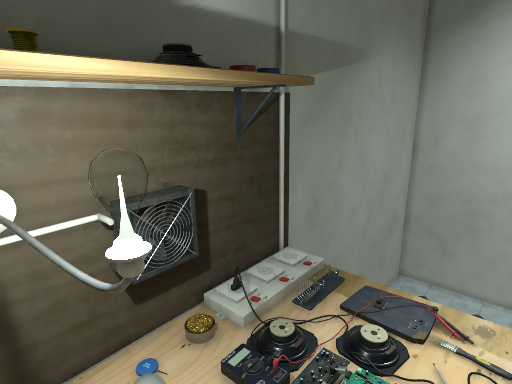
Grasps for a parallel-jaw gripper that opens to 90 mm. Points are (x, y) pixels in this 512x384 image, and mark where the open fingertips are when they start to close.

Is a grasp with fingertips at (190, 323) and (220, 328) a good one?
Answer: No

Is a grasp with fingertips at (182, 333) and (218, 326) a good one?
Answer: Yes

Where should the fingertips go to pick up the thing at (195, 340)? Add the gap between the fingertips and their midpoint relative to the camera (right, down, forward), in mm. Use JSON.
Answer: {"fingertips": [[182, 335], [218, 326]], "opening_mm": 85, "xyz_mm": [-130, 327, 754]}

